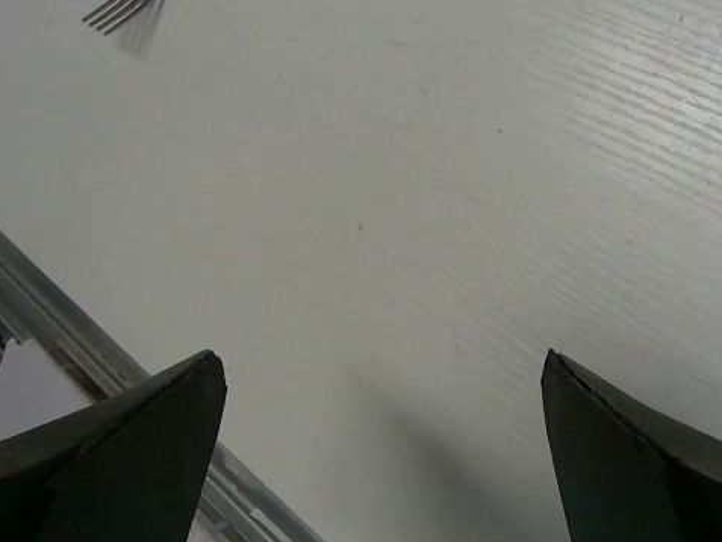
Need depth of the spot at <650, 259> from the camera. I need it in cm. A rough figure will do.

About 20 cm.

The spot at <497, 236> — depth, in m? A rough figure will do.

About 0.23 m.

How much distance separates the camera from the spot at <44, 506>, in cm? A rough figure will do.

About 8 cm.

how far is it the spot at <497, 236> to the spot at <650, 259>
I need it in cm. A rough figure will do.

About 6 cm.

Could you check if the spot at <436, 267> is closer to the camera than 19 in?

Yes.

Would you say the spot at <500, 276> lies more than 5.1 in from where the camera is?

Yes.

